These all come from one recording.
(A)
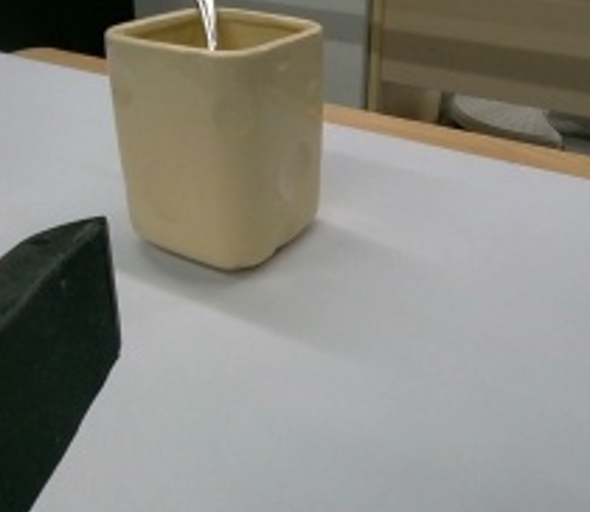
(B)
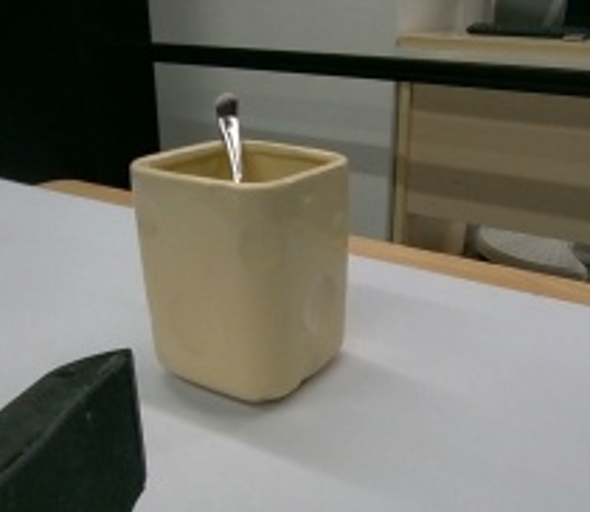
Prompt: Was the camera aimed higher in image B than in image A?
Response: Yes.

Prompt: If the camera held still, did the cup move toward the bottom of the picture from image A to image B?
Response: Yes.

